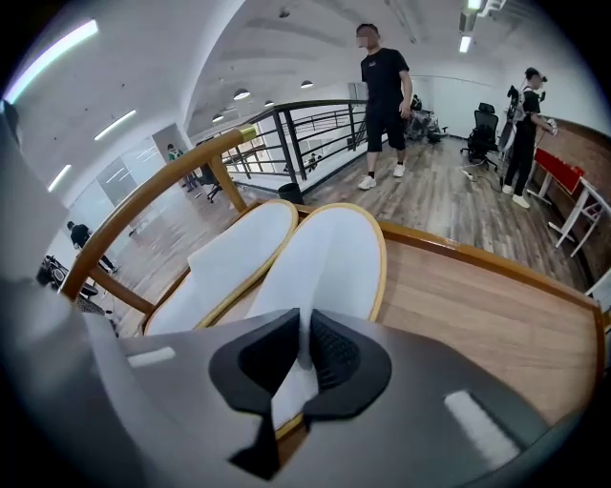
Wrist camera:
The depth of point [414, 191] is 1.30 m.
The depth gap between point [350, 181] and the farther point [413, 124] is 0.79 m.
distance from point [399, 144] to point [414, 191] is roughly 0.55 m
